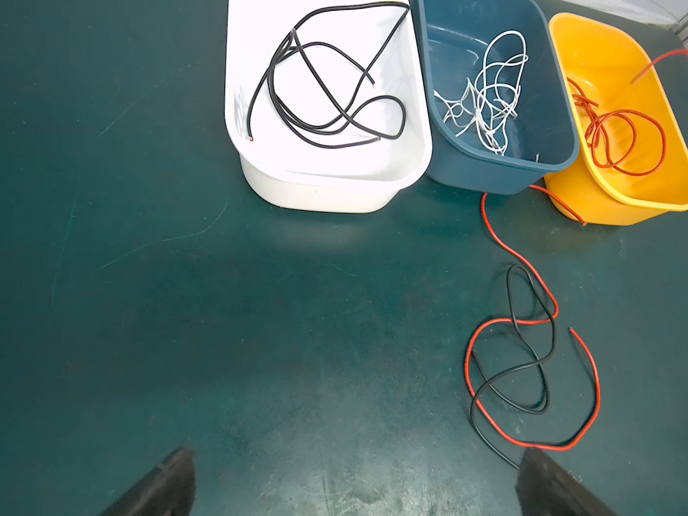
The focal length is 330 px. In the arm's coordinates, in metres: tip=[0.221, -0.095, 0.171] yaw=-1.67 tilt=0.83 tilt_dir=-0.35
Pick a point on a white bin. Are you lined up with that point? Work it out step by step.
White bin: at (302, 176)
Where the gripper would land if it went straight down: (291, 432)
Offset right in the image ≈ -0.007 m (measured parallel to the ground, though from here the point appears right of the landing spot)
Offset up in the image ≈ 0.164 m
Image right, in the arm's axes = (cos(yaw), sin(yaw)) = (cos(-1.67), sin(-1.67)) = (-0.099, -0.995)
Image up, in the arm's axes = (-sin(yaw), cos(yaw)) = (0.995, -0.099)
Move = offset right × image right + offset up × image up = -0.007 × (-0.099, -0.995) + 0.164 × (0.995, -0.099) = (0.164, -0.009) m
Goal = tip + move = (0.221, -0.095) + (0.164, -0.009) = (0.385, -0.104) m
Distance to move = √(0.164² + (-0.009)²) = 0.164 m
Lined up (within 0.02 m)? 0.164 ≥ 0.02, so no
